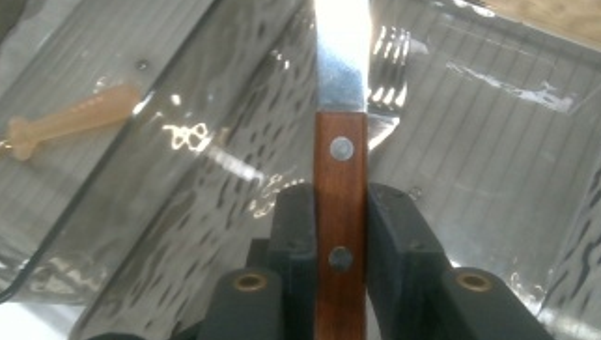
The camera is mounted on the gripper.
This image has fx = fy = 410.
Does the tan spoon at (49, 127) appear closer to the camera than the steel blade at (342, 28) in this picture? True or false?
false
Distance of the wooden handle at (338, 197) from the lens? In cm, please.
Somewhere near 8.9cm.
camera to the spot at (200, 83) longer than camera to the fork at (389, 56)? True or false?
false
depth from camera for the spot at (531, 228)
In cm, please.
The camera is 20.0cm from the spot at (531, 228).
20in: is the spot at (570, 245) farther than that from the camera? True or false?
false
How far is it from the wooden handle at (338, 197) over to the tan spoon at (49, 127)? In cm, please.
My estimate is 21.7cm.
